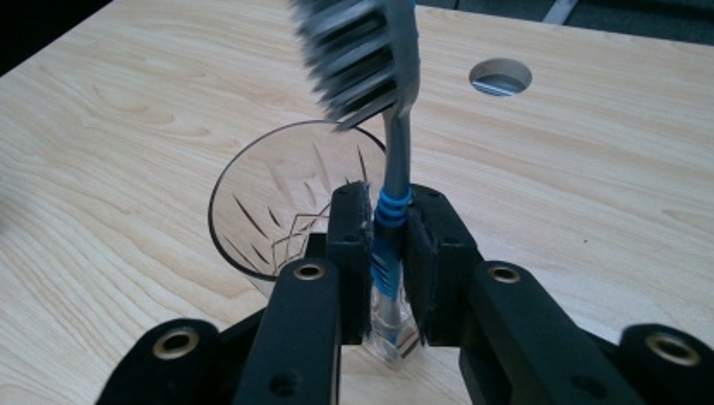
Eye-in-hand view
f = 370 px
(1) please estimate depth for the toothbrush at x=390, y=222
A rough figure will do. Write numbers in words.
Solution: Ten centimetres.
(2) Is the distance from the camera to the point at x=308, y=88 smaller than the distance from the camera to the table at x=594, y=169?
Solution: Nope.
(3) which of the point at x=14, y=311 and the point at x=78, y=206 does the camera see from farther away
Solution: The point at x=78, y=206.
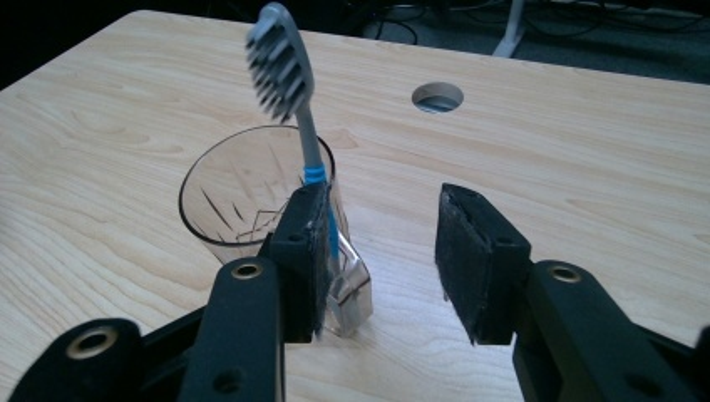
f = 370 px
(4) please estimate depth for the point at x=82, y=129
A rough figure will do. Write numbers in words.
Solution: Forty centimetres.
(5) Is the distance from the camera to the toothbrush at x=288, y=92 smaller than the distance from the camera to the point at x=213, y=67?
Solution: Yep.
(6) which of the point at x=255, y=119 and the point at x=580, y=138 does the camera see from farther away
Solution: The point at x=255, y=119.
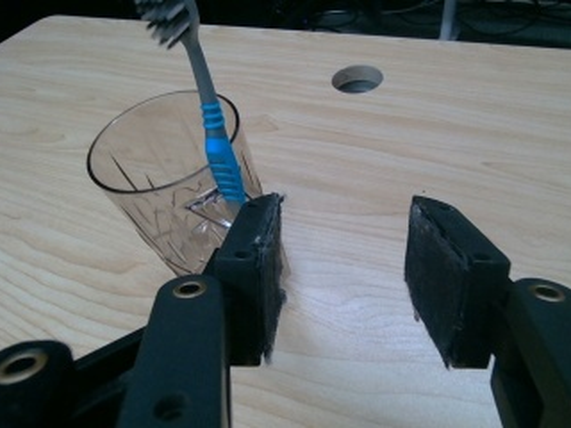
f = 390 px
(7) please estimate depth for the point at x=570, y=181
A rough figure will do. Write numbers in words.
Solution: Twenty-five centimetres.
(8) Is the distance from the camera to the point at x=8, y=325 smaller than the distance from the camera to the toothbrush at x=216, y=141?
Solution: Nope.
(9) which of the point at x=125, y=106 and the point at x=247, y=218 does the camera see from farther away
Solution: The point at x=125, y=106.
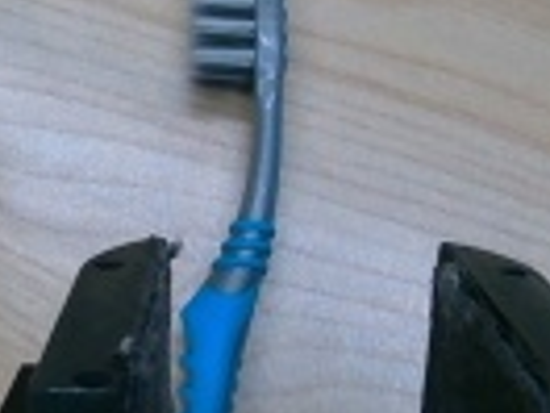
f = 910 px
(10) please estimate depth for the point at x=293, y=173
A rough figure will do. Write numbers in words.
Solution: Seventeen centimetres.
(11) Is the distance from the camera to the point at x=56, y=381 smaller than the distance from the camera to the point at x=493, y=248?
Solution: Yep.
